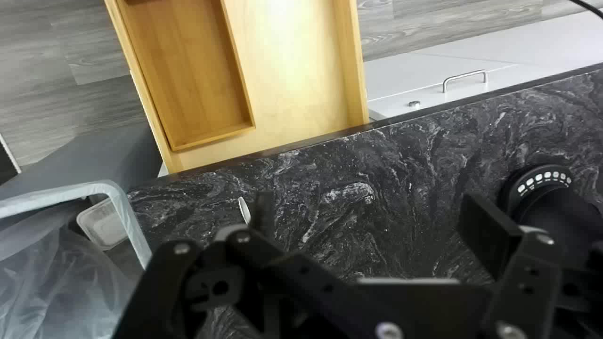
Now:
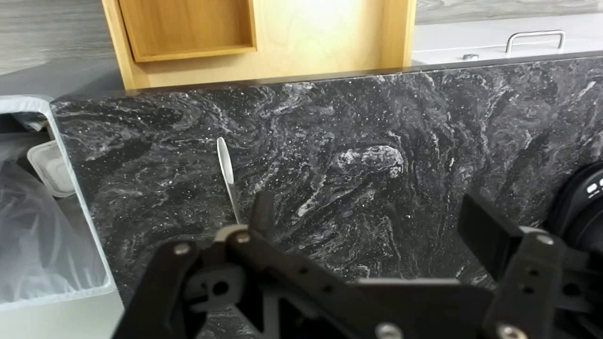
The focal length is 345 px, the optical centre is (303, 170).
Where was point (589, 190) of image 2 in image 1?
[519, 190]
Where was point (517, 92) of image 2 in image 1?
[448, 130]
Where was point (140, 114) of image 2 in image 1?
[185, 191]
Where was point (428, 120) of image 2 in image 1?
[385, 160]
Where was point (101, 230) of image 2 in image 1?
hidden
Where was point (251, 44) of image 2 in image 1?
[251, 123]
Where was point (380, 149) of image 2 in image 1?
[355, 185]
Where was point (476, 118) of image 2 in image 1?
[421, 152]
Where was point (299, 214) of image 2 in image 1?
[304, 241]
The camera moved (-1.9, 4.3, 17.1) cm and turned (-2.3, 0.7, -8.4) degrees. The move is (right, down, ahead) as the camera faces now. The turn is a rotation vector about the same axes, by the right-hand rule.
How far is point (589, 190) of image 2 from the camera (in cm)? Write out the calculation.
Match in image 1: (519, 190)
Lens distortion: small
Without the rotation = (519, 190) rotated by (2.3, -0.7, 8.4) degrees = (508, 207)
Shift in x = 508 − 589 = -81 px
Pixels from centre = 508 − 303 = 205 px
Depth = (focal length × move right − pixels from centre × move ahead) / shift = (345 × (-1.9) − 205 × 17.1) / (-81) = (-655.5 − 3505.5) / (-81) = -4161 / (-81) = 51.4 cm
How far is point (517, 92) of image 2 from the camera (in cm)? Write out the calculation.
Match in image 1: (448, 130)
Lens distortion: small
Without the rotation = (448, 130) rotated by (2.3, -0.7, 8.4) degrees = (449, 138)
Shift in x = 449 − 517 = -68 px
Pixels from centre = 449 − 303 = 146 px
Depth = (focal length × move right − pixels from centre × move ahead) / shift = (345 × (-1.9) − 146 × 17.1) / (-68) = (-655.5 − 2496.6) / (-68) = -3152.1 / (-68) = 46.4 cm
